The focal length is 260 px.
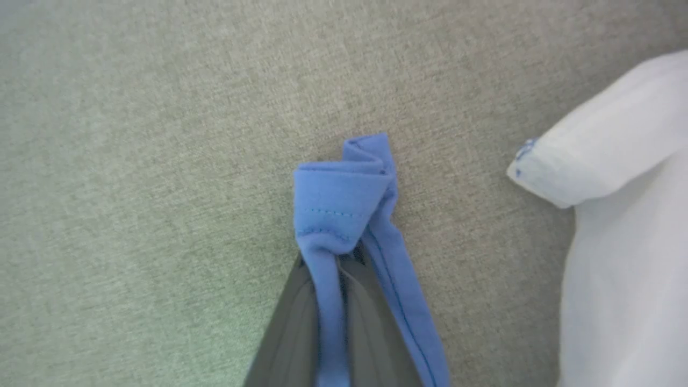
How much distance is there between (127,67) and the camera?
0.348ft

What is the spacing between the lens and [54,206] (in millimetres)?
108

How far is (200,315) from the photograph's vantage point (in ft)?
0.340

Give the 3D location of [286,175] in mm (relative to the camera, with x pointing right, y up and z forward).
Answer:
(-21, 4, 102)

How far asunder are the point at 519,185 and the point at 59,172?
18.7cm

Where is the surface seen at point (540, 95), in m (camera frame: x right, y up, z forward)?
(0.076, 0.035, 0.097)

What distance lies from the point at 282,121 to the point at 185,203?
0.165 ft

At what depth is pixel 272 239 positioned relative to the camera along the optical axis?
0.102 meters

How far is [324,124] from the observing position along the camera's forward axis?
0.332ft

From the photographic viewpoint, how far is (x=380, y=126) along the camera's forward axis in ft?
0.328

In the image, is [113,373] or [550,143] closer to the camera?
[550,143]

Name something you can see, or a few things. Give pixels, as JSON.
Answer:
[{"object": "stitched blue cuff", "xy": [344, 199]}]

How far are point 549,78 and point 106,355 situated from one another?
212 mm

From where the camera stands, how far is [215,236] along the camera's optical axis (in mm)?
103

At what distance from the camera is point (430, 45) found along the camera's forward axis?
10.0 cm

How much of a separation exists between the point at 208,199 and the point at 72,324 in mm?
84
